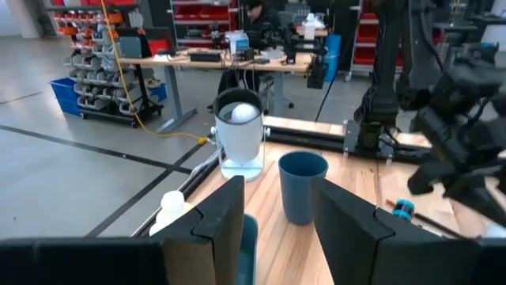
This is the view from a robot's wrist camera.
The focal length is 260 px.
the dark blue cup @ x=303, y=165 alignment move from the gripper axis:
right 7.9 cm, down 14.5 cm
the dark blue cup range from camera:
48.0 cm
